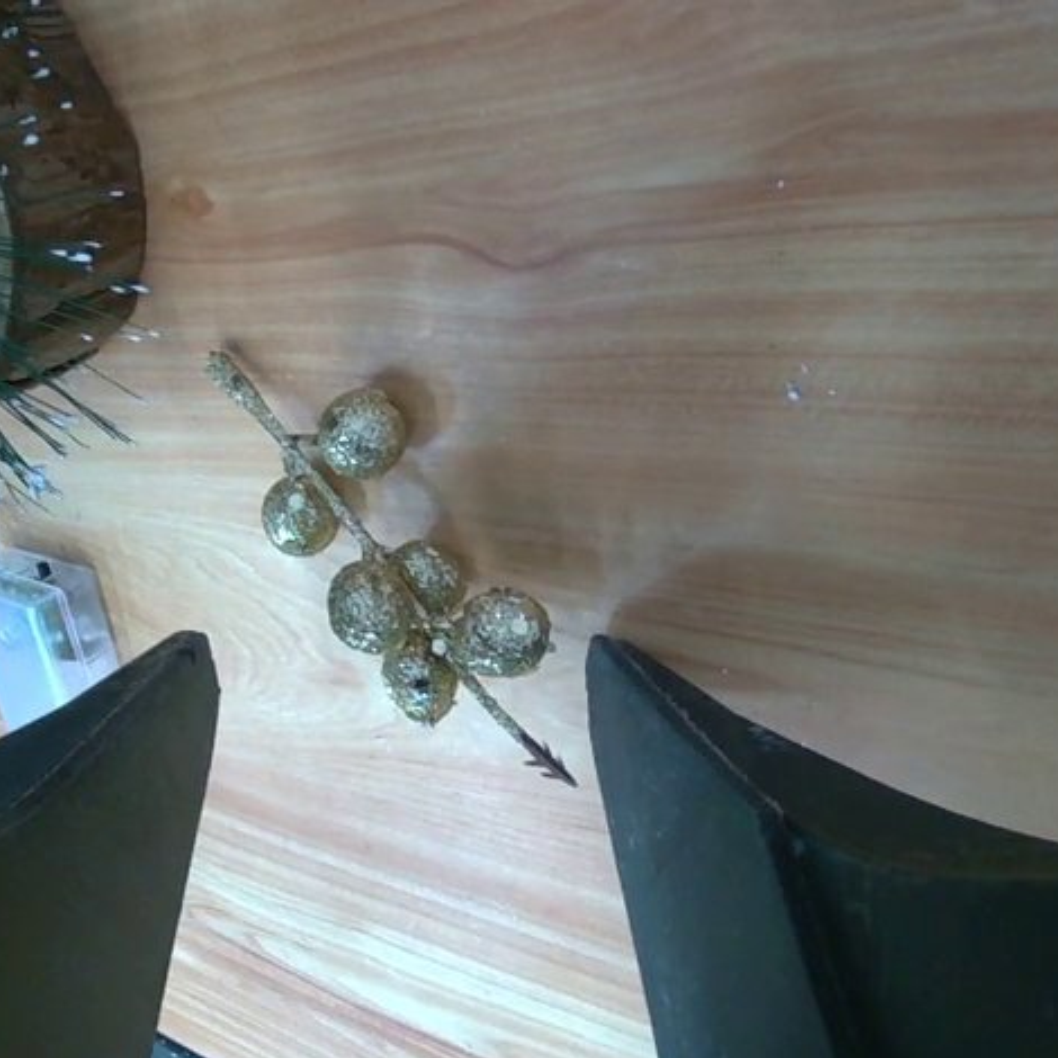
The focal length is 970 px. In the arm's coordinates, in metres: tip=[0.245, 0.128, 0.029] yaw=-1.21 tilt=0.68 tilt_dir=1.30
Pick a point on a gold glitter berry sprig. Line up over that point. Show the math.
Gold glitter berry sprig: at (392, 575)
Going straight down, the gripper lands at: (382, 645)
Offset right in the image ≈ -0.002 m
Offset up in the image ≈ 0.009 m
Image right, in the arm's axes = (cos(yaw), sin(yaw)) = (cos(-1.21), sin(-1.21)) = (0.353, -0.936)
Image up, in the arm's axes = (-sin(yaw), cos(yaw)) = (0.936, 0.353)
Move = offset right × image right + offset up × image up = -0.002 × (0.353, -0.936) + 0.009 × (0.936, 0.353) = (0.008, 0.005) m
New position = tip + move = (0.245, 0.128) + (0.008, 0.005) = (0.253, 0.133) m
Distance to move = √(0.008² + 0.005²) = 0.009 m
Lined up before moving (within 0.02 m)? 0.009 < 0.02, so yes
